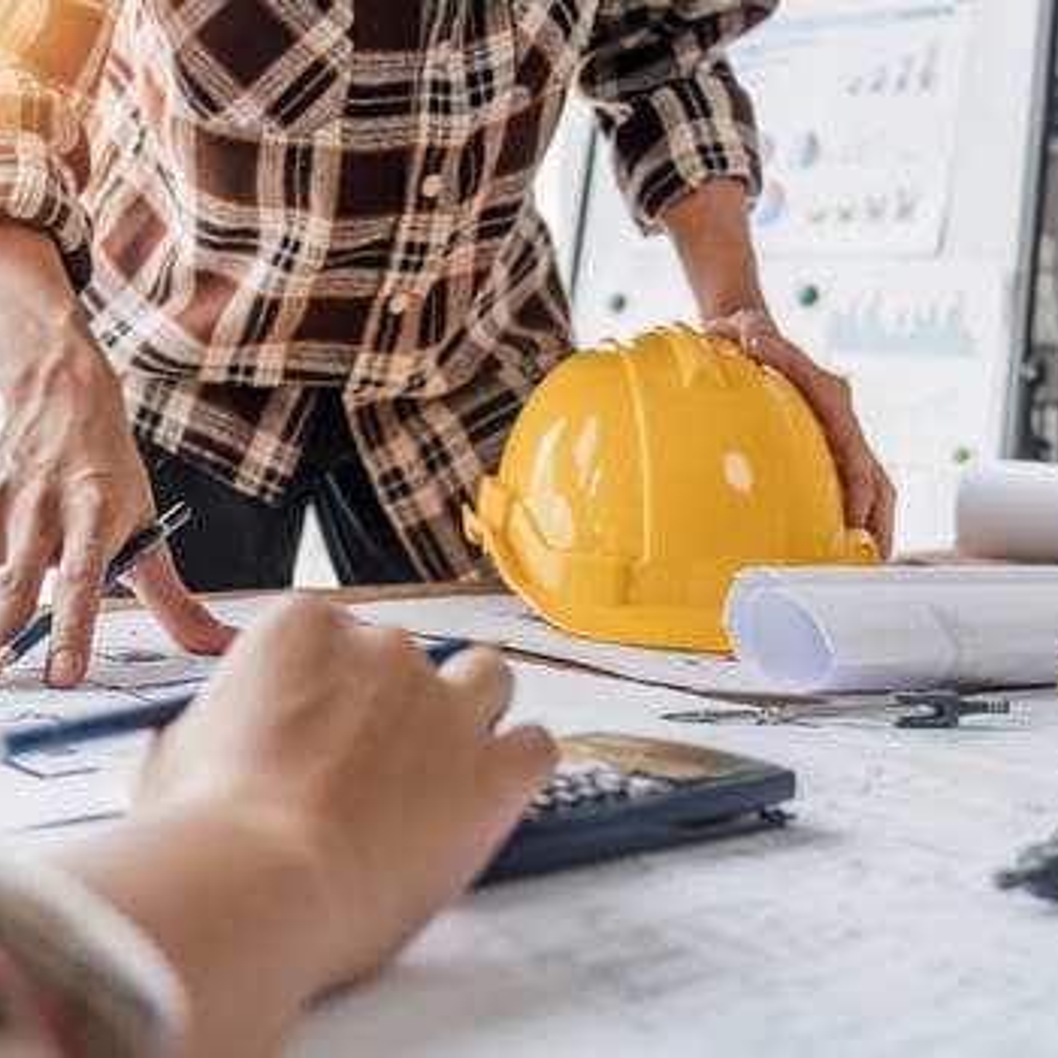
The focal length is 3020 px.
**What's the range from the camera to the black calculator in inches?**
42.5in

